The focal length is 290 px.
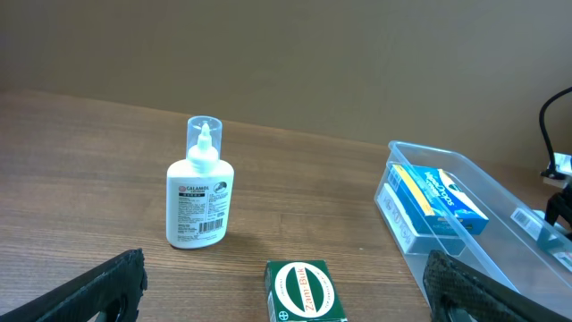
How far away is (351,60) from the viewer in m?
0.572

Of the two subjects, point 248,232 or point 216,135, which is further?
point 248,232

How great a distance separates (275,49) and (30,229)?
45.0 cm

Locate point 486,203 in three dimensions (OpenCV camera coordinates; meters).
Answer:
(0.276, 0.058, 0.396)

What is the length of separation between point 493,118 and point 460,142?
0.087 m

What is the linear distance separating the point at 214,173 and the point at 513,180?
0.716m

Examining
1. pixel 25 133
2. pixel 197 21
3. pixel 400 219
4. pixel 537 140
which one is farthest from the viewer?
pixel 537 140

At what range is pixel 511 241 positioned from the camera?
354mm

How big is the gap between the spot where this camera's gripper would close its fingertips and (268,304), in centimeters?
19.8

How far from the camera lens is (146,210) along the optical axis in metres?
0.343

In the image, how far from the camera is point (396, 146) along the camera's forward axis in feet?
1.396

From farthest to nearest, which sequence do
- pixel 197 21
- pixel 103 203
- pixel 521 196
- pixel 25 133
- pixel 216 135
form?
pixel 521 196
pixel 197 21
pixel 25 133
pixel 103 203
pixel 216 135

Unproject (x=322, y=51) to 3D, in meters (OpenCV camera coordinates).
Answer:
(0.069, -0.213, 0.559)

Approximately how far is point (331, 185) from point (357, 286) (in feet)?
0.637

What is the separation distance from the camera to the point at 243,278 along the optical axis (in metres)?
0.292

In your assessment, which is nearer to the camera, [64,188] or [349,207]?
[64,188]

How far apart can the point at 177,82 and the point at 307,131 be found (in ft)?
0.930

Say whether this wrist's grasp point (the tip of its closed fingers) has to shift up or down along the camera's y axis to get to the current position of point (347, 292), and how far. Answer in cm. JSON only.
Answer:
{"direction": "down", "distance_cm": 10.4}

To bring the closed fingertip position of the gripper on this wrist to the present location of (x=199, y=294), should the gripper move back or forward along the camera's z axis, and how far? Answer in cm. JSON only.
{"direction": "forward", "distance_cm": 17.1}

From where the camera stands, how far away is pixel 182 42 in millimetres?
528

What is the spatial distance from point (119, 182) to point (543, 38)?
2.677 ft

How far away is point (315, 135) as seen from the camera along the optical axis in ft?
2.121

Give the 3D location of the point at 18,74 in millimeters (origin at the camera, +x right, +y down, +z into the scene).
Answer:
(-494, -160, 529)

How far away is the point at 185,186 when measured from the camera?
26.3 cm

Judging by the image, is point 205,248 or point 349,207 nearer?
point 205,248

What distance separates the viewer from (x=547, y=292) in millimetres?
306

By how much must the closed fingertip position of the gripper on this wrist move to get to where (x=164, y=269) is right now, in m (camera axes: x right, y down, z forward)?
(-0.119, 0.072, 0.187)
